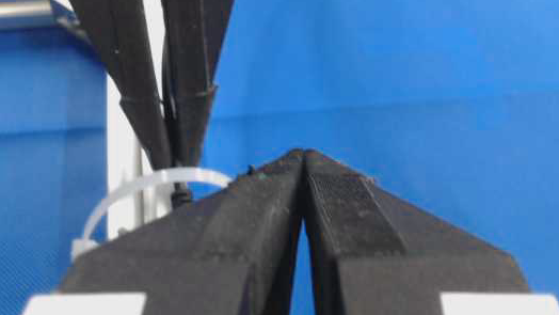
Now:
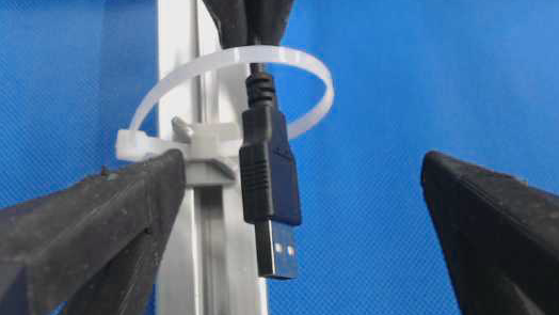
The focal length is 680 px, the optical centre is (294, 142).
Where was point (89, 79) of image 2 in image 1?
[51, 199]
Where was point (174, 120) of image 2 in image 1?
[119, 229]
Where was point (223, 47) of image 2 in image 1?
[153, 169]
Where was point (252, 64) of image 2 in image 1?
[175, 183]
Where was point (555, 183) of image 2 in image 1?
hidden
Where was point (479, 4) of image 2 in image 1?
[381, 115]
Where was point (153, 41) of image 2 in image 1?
[106, 163]
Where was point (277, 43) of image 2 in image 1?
[196, 164]
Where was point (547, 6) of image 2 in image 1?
[439, 113]
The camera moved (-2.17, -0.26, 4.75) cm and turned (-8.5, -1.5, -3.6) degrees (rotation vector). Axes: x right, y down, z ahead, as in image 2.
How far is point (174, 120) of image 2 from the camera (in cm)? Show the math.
In image 1: (119, 229)
Lens distortion: small
Without the rotation = (119, 229) rotated by (8.5, 1.5, 3.6) degrees = (137, 117)
Shift in x = 137 - 174 = -37 px
Pixels from centre = 137 - 294 = -157 px
Depth = (focal length * move right - pixels from centre * move ahead) / shift = (680 * (-2.17) - (-157) * 4.75) / (-37) = (-1475.6 - (-745.75)) / (-37) = -729.85 / (-37) = 19.7 cm
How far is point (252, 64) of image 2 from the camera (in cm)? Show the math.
In image 1: (175, 183)
Lens distortion: small
Without the rotation = (175, 183) rotated by (8.5, 1.5, 3.6) degrees = (194, 75)
Shift in x = 194 - 252 = -58 px
Pixels from centre = 194 - 294 = -100 px
Depth = (focal length * move right - pixels from centre * move ahead) / shift = (680 * (-2.17) - (-100) * 4.75) / (-58) = (-1475.6 - (-475)) / (-58) = -1000.6 / (-58) = 17.3 cm
